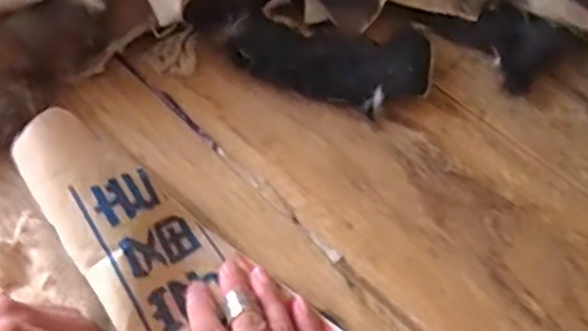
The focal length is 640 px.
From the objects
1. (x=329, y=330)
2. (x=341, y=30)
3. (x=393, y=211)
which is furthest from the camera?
(x=341, y=30)

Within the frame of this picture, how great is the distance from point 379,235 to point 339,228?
28mm

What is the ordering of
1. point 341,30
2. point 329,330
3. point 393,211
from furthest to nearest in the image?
point 341,30, point 393,211, point 329,330

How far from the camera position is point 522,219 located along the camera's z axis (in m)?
0.458

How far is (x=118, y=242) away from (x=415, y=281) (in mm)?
196

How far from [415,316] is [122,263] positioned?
0.630 feet

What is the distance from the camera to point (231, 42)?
1.634ft

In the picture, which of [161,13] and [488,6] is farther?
[488,6]

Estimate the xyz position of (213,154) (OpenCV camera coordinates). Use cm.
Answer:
(-6.0, -0.8, 46.9)

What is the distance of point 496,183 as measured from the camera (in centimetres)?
47.1

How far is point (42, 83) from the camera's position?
475 millimetres

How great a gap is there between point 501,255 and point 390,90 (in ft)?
0.477

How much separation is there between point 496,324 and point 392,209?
101 mm

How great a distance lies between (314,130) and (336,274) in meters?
0.111

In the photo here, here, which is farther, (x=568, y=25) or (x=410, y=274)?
(x=568, y=25)

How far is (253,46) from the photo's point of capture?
0.495 m

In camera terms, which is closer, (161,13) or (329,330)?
(329,330)

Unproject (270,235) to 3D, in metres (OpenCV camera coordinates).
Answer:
(-0.016, 0.049, 0.444)

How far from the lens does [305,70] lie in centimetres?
48.7

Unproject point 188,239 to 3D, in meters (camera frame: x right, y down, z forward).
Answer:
(-0.071, 0.049, 0.426)

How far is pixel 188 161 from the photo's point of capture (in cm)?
46.4

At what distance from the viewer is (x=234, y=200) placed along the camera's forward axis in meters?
0.453

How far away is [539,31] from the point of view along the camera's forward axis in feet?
1.712
